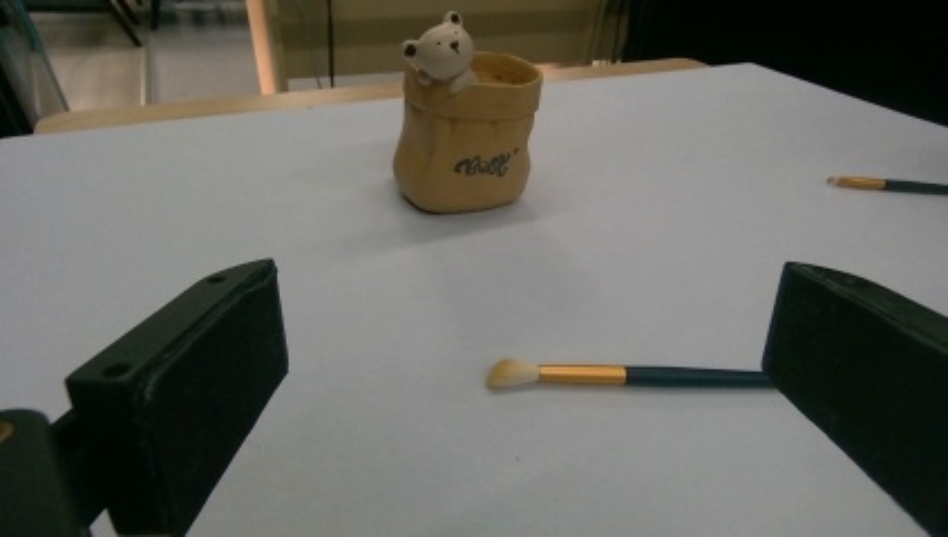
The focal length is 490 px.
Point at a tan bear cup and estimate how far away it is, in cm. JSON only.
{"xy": [461, 153], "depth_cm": 26.4}
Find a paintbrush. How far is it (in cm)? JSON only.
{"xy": [850, 182], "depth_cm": 37.0}
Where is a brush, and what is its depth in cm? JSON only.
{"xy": [515, 372], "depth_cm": 19.2}
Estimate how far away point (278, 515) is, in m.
0.15
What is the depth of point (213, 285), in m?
0.08
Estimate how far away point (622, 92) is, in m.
0.51
